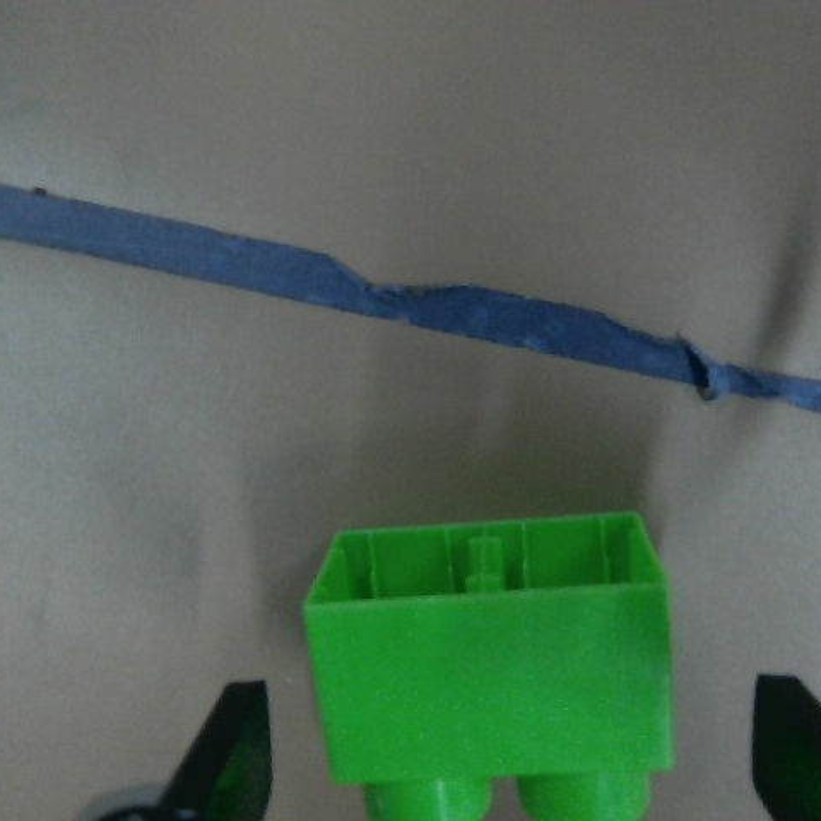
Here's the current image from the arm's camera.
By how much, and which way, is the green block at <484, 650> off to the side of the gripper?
left: 0.2 inches
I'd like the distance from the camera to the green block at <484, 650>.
5.3 inches
